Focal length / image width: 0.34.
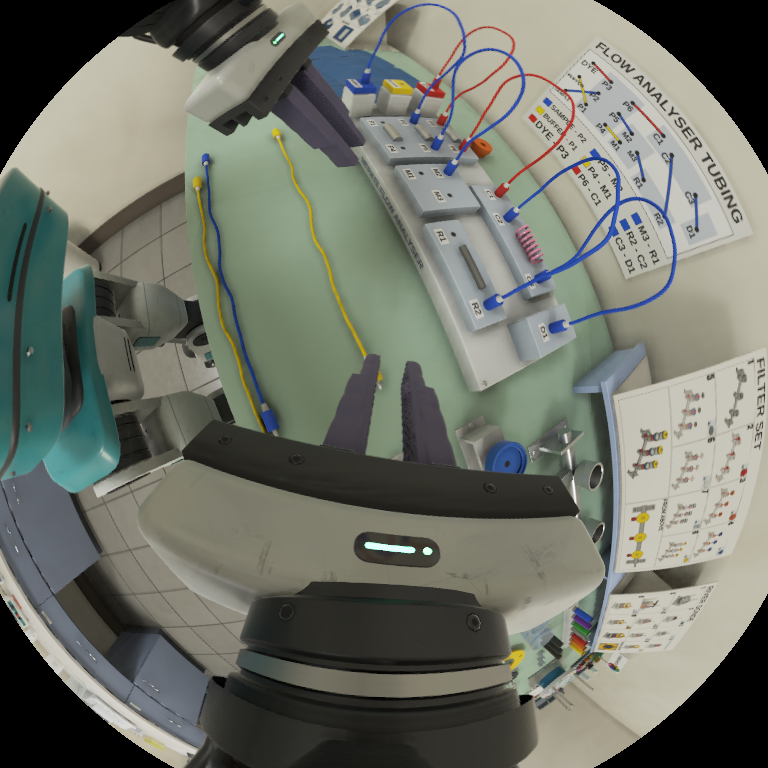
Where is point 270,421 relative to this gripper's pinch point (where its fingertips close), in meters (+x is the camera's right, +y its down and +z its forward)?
(-0.124, 0.049, 0.048)

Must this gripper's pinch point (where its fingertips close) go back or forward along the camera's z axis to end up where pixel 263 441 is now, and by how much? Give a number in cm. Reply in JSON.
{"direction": "back", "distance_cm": 13.4}

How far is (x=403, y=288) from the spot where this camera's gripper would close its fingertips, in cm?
14.8

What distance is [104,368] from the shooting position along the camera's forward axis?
0.691 feet

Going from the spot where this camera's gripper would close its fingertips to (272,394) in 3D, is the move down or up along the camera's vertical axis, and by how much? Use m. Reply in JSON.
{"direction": "down", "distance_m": 0.021}

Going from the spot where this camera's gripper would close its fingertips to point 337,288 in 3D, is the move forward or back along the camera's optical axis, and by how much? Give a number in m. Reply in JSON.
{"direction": "forward", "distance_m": 0.083}

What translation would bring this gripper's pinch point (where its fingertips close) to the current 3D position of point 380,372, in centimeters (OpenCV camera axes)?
(-0.9, -0.3, 8.0)

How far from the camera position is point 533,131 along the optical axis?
0.315m

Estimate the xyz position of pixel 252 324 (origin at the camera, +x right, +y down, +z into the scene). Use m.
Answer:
(-0.149, -0.067, 0.268)

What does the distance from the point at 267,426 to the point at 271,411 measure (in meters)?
0.016

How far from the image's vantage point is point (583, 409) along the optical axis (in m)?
0.374

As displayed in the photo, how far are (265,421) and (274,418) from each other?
0.034ft

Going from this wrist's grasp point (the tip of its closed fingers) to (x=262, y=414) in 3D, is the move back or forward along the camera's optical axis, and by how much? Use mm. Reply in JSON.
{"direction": "forward", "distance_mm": 48}

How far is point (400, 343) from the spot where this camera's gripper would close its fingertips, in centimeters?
10.4

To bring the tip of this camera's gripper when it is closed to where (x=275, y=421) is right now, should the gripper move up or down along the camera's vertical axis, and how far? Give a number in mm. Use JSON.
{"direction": "down", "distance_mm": 49}

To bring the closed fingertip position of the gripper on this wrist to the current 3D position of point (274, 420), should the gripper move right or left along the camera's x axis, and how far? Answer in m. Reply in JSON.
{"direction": "left", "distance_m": 0.121}

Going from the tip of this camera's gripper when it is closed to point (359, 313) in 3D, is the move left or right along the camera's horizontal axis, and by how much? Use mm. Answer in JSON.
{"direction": "left", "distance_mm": 34}

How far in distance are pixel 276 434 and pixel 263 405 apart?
34 millimetres

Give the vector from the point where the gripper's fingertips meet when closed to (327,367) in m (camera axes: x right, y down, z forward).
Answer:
(-0.068, -0.008, 0.077)

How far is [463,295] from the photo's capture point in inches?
10.72
